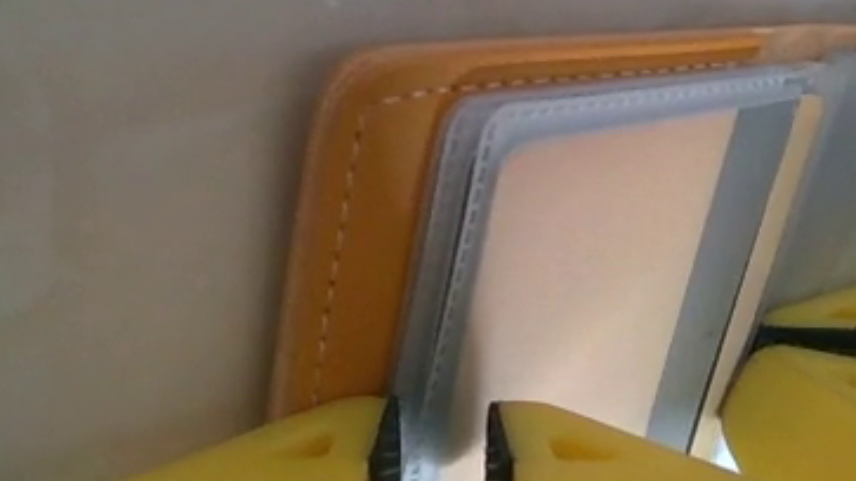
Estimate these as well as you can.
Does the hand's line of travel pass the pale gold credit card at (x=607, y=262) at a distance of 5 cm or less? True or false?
true
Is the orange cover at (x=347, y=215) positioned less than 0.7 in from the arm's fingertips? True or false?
false
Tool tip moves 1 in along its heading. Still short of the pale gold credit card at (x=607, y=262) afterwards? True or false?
false
